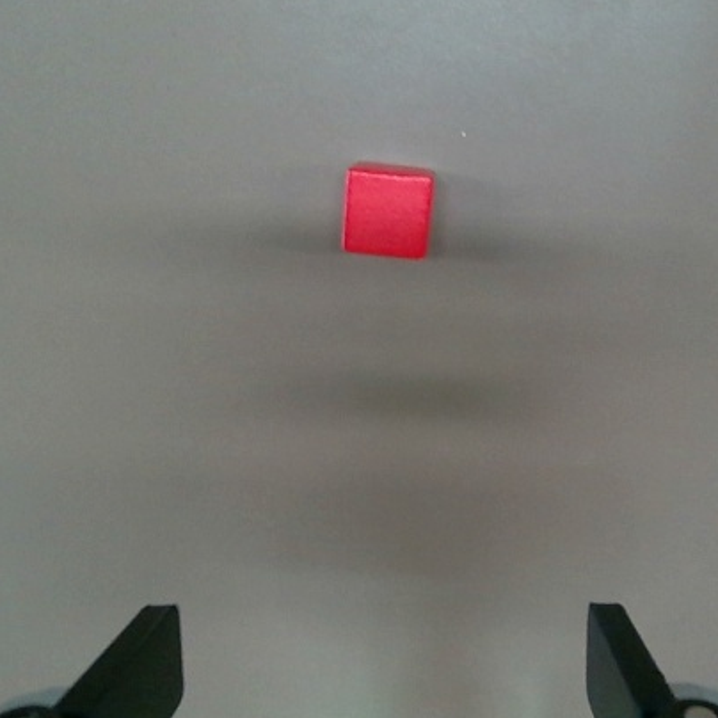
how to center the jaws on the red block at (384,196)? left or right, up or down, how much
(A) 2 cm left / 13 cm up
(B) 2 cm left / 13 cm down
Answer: A
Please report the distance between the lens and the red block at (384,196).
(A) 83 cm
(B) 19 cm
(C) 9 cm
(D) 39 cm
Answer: D
